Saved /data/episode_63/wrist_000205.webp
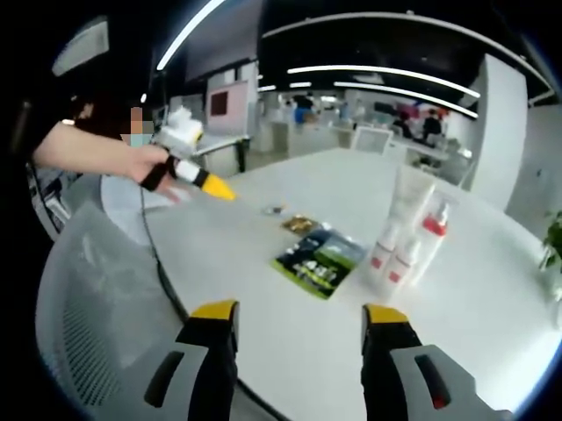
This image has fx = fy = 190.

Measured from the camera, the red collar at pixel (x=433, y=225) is 19.4cm away.
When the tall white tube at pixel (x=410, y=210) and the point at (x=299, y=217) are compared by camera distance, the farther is the point at (x=299, y=217).
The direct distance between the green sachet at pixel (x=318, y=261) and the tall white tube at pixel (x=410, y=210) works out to 17.1cm.
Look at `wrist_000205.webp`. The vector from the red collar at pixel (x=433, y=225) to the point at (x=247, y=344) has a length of 28.4cm.
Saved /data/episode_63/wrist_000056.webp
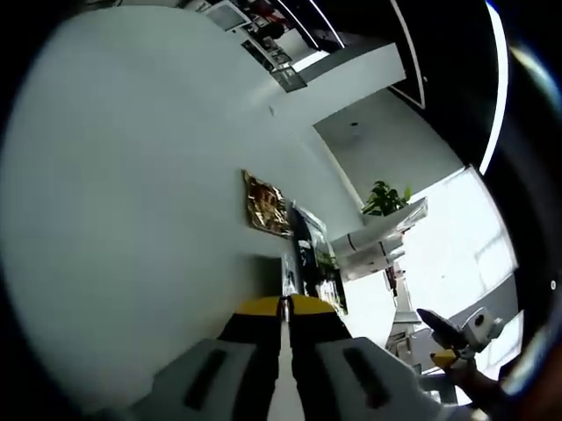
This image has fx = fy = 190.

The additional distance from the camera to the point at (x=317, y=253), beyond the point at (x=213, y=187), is 9.8cm.
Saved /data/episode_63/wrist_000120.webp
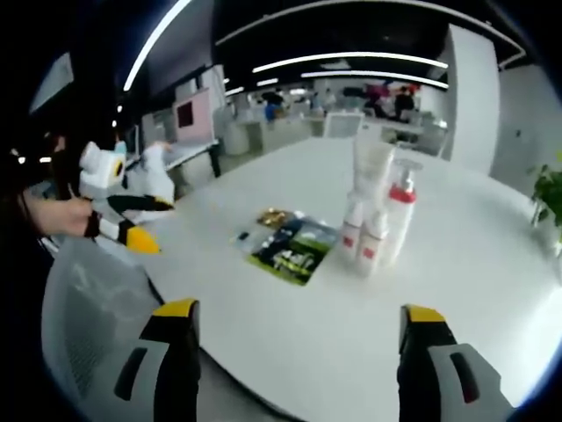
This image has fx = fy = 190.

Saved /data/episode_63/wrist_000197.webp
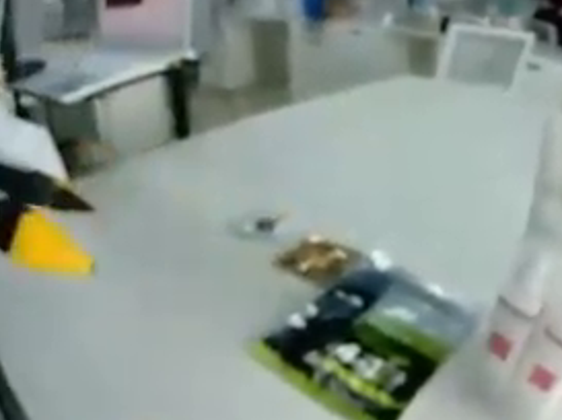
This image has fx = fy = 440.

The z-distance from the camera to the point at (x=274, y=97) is 333.0cm.
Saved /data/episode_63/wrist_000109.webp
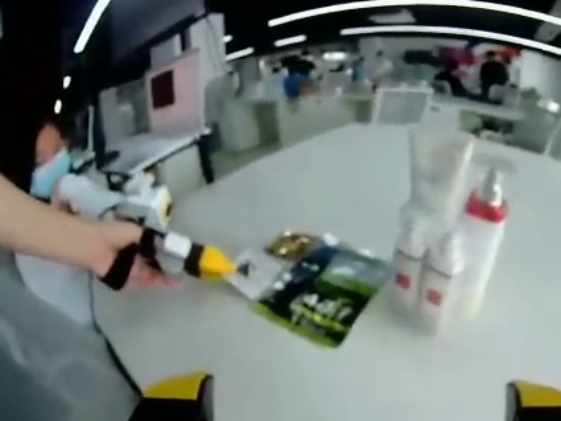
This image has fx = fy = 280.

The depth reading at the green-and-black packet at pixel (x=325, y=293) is 30.3cm.
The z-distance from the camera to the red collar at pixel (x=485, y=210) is 18.4cm.
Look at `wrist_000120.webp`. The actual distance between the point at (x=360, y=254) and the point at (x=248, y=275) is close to 17.6cm.
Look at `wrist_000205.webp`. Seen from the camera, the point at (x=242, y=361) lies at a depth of 16.9cm.
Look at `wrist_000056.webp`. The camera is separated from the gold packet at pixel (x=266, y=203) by 18.9cm.
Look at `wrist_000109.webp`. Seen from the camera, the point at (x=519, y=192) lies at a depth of 45.3cm.
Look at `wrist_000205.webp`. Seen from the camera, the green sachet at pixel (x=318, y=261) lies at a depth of 31.4cm.
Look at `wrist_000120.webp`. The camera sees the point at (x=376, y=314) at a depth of 20.6cm.
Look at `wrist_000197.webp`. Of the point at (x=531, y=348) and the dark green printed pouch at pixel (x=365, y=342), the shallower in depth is the point at (x=531, y=348).
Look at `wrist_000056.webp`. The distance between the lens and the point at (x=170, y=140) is 11.3cm.
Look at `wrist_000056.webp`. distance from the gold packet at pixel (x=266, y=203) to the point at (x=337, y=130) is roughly 354.7cm
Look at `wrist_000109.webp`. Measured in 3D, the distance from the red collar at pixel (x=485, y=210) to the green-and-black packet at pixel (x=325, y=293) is 19.3cm.
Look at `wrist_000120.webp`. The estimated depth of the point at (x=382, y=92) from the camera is 294.7cm.
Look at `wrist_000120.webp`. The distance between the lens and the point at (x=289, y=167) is 68.2cm.
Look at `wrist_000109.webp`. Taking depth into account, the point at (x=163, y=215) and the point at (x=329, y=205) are 28.8cm apart.
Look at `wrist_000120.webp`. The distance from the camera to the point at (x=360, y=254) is 24.5cm.
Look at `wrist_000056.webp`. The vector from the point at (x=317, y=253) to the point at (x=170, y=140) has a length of 20.7cm.
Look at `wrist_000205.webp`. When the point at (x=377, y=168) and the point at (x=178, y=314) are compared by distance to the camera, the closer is the point at (x=178, y=314).
